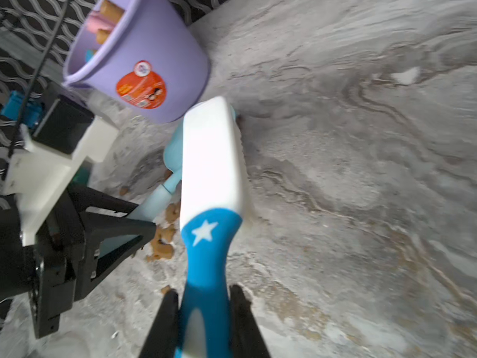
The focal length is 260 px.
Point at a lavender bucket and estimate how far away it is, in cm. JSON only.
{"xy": [149, 61], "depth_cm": 38.2}
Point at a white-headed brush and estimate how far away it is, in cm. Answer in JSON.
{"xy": [211, 170], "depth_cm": 13.5}
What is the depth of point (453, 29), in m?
0.249
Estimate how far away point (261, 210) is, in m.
0.303
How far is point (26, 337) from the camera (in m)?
0.520
